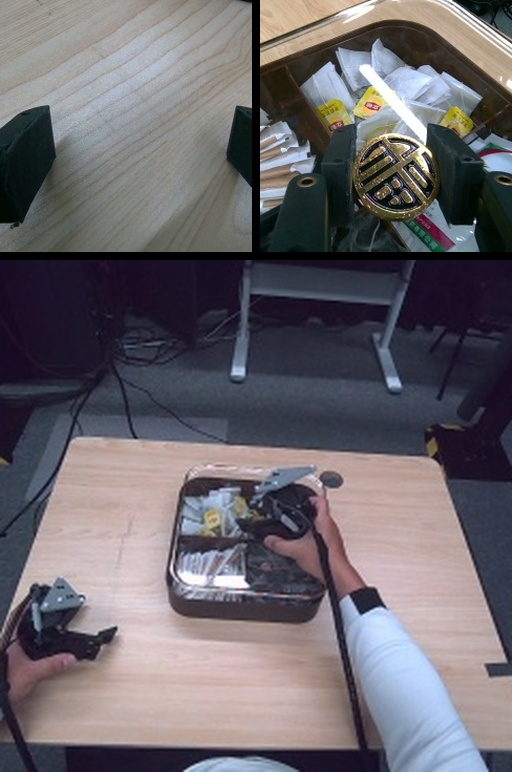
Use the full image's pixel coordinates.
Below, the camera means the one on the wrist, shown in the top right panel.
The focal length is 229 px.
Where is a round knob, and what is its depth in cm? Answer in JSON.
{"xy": [394, 176], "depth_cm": 8.5}
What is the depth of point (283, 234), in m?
0.049
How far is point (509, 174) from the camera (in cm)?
6.9
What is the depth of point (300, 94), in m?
0.184
